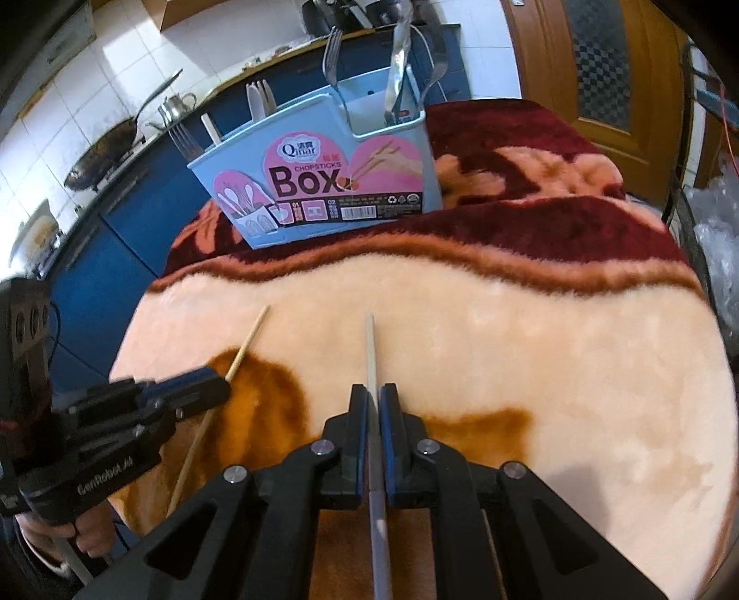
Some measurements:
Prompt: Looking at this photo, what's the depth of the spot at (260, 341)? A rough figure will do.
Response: Around 177 mm.

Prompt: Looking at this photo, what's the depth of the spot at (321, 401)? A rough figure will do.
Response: Around 139 mm.

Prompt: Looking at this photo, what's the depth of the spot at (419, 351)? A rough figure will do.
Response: Around 136 mm.

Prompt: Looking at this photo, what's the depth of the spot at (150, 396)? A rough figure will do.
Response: Around 128 mm.

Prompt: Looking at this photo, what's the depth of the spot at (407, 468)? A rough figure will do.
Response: Around 75 mm.

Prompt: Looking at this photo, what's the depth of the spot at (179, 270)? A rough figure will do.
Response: Around 298 mm.

